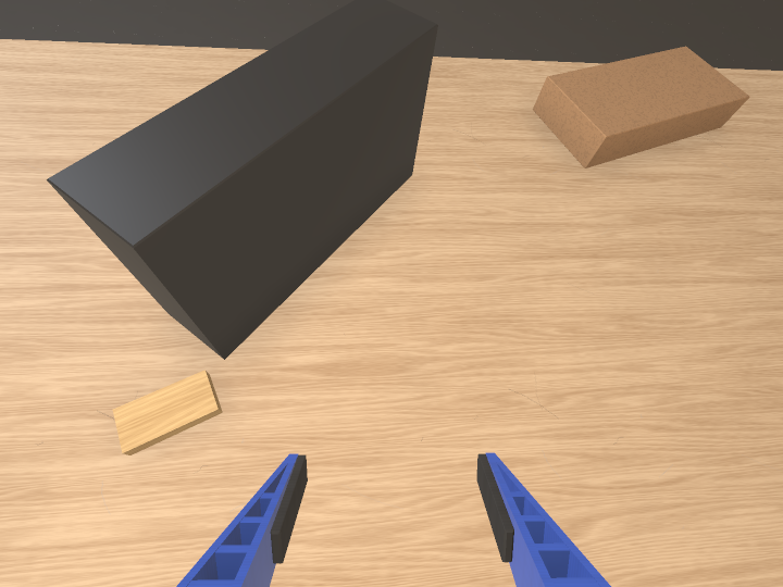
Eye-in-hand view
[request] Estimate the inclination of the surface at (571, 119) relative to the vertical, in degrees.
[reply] 0
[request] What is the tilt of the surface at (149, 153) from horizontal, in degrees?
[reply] 0
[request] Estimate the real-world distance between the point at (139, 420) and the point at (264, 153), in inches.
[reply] 8.0
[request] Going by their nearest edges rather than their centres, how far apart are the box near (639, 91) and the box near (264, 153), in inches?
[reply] 7.5
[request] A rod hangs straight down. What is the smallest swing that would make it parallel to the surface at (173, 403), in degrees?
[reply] 90
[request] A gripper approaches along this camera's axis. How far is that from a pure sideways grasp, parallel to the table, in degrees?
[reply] 61
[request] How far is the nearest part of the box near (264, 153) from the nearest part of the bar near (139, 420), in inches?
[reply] 0.6
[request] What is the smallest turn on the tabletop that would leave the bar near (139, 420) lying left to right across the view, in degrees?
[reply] 28
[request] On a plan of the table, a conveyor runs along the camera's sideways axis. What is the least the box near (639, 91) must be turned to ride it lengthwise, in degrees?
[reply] 24
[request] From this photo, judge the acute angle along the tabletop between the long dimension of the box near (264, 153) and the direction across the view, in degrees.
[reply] 54
